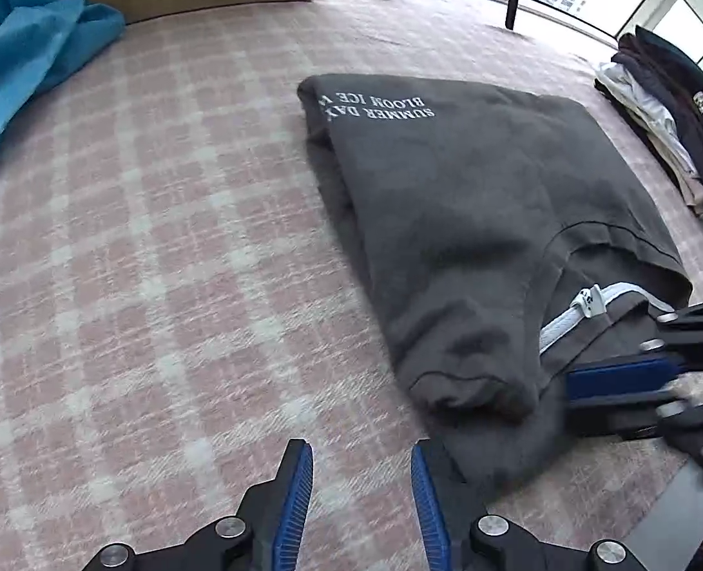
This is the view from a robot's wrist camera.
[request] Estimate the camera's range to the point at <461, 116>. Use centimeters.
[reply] around 23.7 cm
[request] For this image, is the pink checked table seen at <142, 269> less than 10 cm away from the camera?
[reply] no
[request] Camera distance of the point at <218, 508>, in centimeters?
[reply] around 13.2 cm
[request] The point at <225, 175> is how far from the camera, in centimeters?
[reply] around 21.0 cm
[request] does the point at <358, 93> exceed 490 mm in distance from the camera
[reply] no
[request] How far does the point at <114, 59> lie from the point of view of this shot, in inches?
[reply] around 9.9 in
